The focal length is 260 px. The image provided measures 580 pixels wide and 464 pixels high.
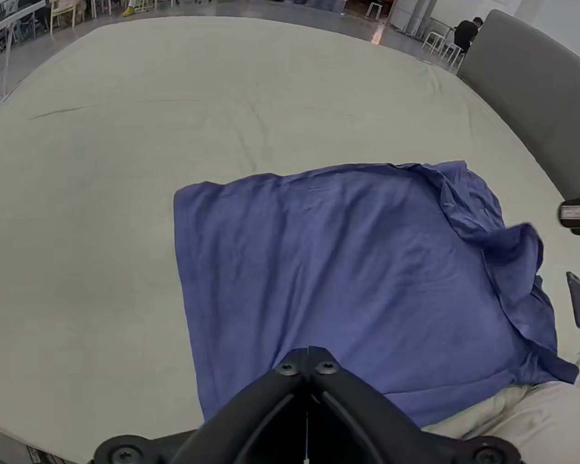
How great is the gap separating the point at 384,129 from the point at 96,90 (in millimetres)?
672

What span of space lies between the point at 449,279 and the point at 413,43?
6363mm

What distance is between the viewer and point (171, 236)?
287 millimetres

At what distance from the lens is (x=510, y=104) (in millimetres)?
817

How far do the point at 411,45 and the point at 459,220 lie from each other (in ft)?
19.335

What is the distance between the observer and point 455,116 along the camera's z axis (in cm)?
69.3

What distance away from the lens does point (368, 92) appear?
0.617 meters

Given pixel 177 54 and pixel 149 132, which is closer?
pixel 149 132

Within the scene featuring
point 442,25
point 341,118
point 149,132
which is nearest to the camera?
point 149,132

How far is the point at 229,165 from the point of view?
367 millimetres

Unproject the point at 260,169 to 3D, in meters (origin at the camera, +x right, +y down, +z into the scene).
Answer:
(-0.043, -0.091, 0.371)

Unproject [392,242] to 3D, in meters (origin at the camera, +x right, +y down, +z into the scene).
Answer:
(0.137, 0.013, 0.331)

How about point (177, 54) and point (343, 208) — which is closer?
point (343, 208)

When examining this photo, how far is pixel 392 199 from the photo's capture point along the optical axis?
37.3cm

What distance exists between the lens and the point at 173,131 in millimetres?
391

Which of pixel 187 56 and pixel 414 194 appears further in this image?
pixel 187 56

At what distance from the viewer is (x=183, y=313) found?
244 millimetres

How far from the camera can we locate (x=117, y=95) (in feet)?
1.435

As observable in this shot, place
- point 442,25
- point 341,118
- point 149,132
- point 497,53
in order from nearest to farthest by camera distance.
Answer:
point 149,132
point 341,118
point 497,53
point 442,25

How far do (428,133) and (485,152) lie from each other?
232 mm

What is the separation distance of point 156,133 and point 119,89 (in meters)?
0.237

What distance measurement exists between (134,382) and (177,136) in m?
0.354

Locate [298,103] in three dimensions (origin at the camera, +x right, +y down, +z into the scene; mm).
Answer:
(16, -268, 505)
